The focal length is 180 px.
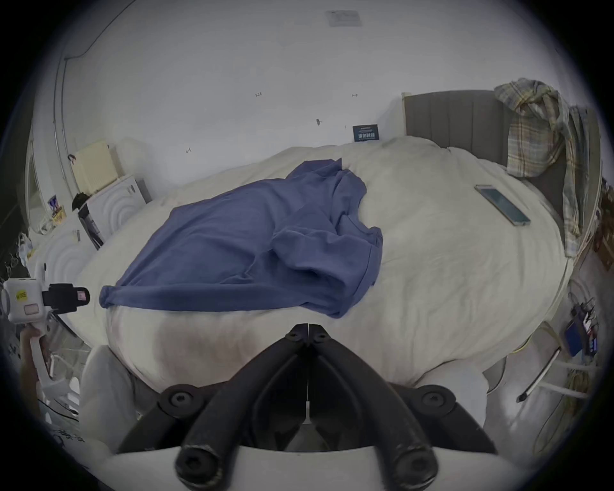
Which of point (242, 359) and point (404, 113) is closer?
point (242, 359)

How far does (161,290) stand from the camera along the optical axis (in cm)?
20.5

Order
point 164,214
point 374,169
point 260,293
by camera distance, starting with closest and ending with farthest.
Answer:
point 260,293 < point 374,169 < point 164,214

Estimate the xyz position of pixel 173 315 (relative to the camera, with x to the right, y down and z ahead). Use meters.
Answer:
(-0.194, 0.103, 0.206)

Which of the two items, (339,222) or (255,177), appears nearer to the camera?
(339,222)

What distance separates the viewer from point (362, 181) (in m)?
0.38

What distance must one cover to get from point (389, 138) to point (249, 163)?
1.00 metres

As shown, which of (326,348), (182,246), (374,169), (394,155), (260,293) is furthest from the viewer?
(394,155)

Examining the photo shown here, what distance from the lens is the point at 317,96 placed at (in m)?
0.90

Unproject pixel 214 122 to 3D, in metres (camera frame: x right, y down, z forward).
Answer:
(-0.647, -0.861, 0.974)

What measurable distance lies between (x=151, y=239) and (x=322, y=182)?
53.0 centimetres

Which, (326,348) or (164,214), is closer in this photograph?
(326,348)

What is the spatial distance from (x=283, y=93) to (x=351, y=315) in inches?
50.33

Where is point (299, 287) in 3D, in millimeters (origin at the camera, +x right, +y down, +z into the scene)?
(-8, 46, 193)

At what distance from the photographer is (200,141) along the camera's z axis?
3.430ft

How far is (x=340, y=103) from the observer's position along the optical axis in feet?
3.03

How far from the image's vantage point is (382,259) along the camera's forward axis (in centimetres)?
22.0

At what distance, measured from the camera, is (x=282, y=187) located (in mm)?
462

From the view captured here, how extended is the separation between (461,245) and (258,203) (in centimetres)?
42.0

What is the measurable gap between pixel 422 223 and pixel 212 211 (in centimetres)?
48.9

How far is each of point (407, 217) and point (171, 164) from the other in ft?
5.46

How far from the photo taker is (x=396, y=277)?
0.641 ft

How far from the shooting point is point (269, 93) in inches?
34.81
